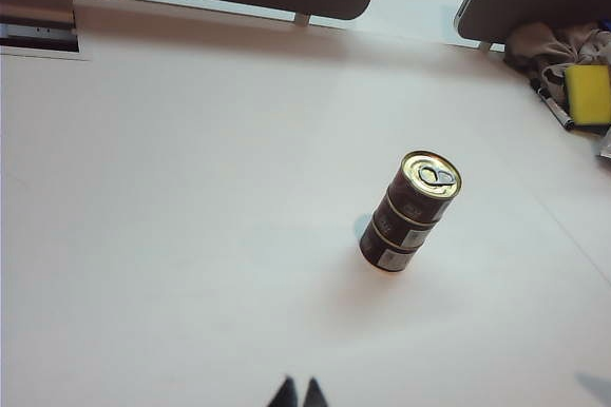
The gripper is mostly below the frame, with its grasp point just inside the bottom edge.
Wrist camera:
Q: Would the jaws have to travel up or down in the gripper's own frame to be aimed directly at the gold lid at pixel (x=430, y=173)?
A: down
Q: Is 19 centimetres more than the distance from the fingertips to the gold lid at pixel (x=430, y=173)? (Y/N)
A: N
